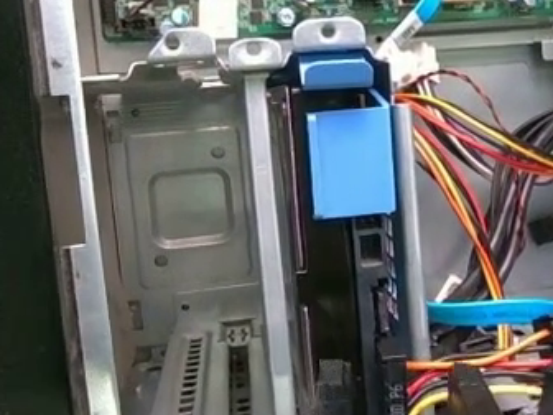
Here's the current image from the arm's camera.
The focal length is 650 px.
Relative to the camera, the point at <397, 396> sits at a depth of 162 millimetres.
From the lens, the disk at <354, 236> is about 167 millimetres away.
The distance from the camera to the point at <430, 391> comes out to 169 millimetres.
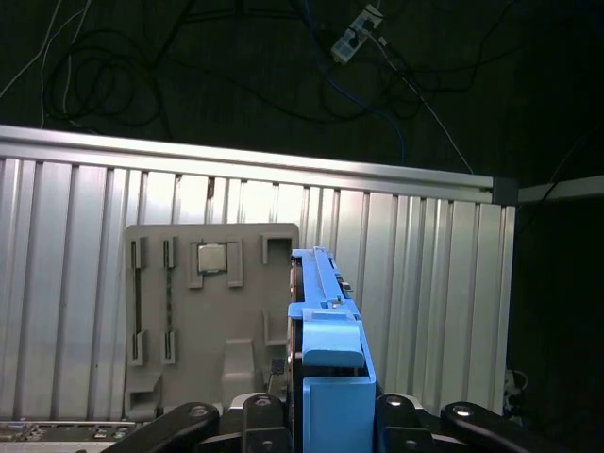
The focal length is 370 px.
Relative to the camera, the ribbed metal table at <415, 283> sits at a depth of 497 millimetres.
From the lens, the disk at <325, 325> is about 110 millimetres away.
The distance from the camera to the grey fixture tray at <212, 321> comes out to 450 millimetres.
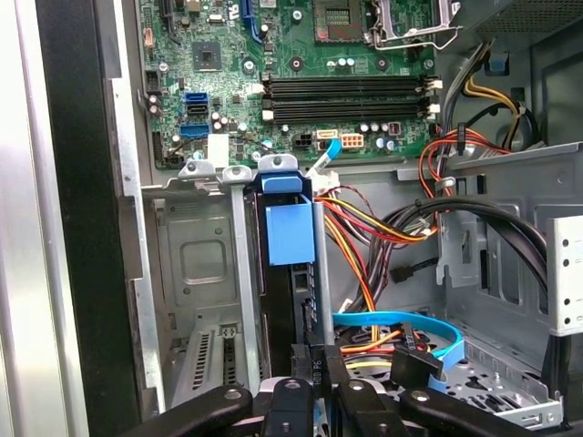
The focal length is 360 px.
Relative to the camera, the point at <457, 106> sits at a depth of 336 millimetres.
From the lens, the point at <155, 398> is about 144 millimetres away.
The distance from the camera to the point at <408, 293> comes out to 343 millimetres.
